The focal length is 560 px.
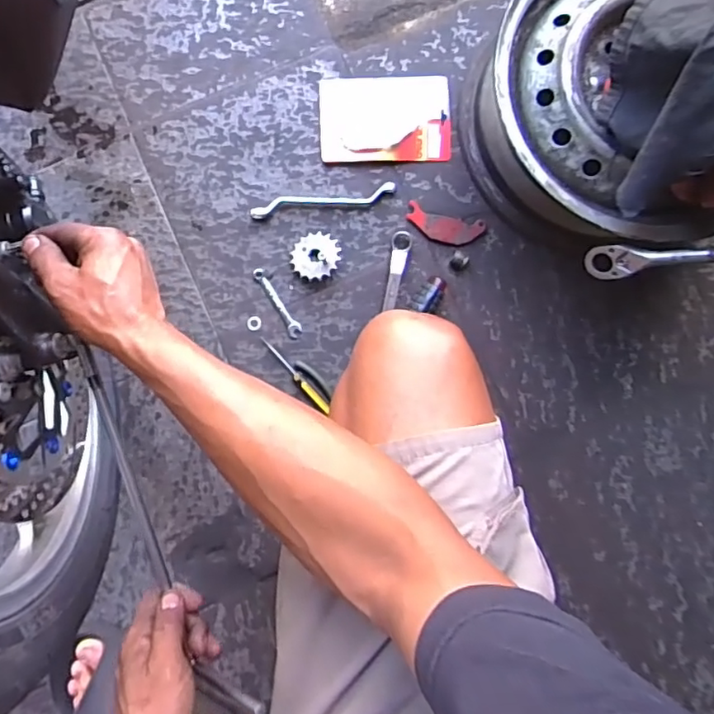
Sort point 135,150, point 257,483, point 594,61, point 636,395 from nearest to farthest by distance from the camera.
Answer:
point 257,483 → point 594,61 → point 135,150 → point 636,395

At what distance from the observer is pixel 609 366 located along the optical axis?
76.2 cm

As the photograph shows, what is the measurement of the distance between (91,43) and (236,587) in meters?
0.729

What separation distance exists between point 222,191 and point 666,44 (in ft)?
1.659

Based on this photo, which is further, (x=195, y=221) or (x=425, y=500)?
(x=195, y=221)

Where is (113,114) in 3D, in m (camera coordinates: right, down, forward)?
(-0.325, -0.324, 0.677)

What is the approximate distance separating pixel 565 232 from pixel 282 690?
574mm

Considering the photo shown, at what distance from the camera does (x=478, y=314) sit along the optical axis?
74.2 cm

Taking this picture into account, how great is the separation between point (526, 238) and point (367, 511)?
486 mm

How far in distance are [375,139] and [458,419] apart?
41.1 cm

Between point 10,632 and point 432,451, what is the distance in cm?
32.5

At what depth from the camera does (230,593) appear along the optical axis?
74.8cm

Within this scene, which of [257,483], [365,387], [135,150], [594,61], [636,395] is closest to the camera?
[257,483]

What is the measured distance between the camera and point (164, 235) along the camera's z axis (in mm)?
695

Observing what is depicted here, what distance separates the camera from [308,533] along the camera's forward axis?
1.283 ft

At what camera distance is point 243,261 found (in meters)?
0.708

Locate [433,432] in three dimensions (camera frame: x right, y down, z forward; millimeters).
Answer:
(56, 51, 450)

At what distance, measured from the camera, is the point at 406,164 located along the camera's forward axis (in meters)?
0.719

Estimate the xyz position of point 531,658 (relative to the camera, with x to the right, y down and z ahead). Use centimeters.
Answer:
(7.6, 13.0, 28.9)

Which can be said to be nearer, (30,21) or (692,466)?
(30,21)

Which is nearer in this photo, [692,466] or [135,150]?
[135,150]

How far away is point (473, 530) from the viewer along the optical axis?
0.440 m

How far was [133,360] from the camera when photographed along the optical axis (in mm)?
393
